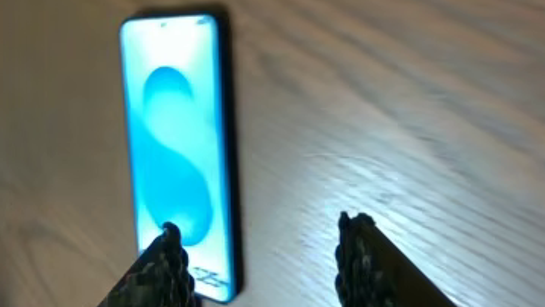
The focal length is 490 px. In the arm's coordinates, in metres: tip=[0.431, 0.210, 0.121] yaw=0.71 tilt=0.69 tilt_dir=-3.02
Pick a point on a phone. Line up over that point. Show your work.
Phone: pixel (176, 50)
Going straight down, the gripper lands at: (428, 155)
Error right in the image ≈ -0.129 m
Error up in the image ≈ 0.043 m
Image right, in the arm's axes = (cos(yaw), sin(yaw)) = (cos(0.71), sin(0.71)) = (0.758, 0.652)
Image up, in the arm's axes = (-sin(yaw), cos(yaw)) = (-0.652, 0.758)
Move = error right * image right + error up * image up = -0.129 * (0.758, 0.652) + 0.043 * (-0.652, 0.758) = (-0.126, -0.052) m
Target = tip + move = (0.431, 0.210) + (-0.126, -0.052) = (0.305, 0.158) m
Distance to move = sqrt((-0.126)^2 + (-0.052)^2) = 0.136 m
Already lined up (within 0.02 m)? 0.136 >= 0.02, so no
